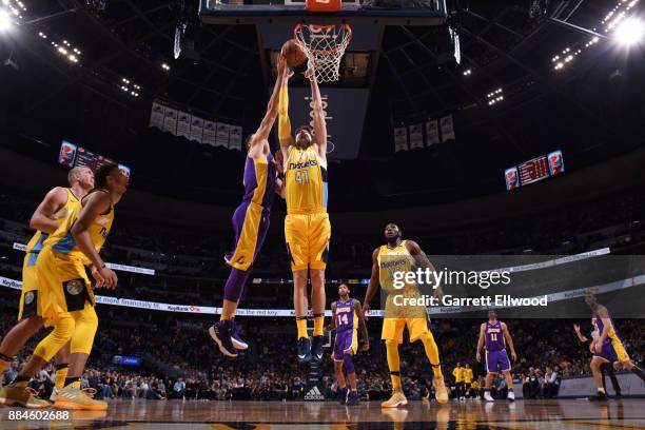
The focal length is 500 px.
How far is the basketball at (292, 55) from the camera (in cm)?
500.0
